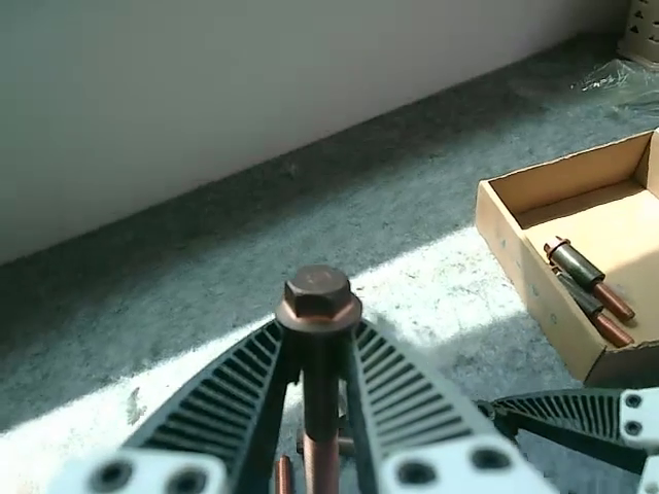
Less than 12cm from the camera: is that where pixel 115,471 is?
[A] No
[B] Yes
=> B
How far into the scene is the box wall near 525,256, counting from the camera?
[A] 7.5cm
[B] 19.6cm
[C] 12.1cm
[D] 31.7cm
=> D
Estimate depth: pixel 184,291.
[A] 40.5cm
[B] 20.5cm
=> A
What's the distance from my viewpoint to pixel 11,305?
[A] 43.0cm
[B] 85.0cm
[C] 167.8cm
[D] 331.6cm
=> A
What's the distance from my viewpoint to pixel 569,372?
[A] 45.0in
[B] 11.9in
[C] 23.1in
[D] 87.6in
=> B
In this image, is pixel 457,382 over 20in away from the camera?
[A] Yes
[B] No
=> B
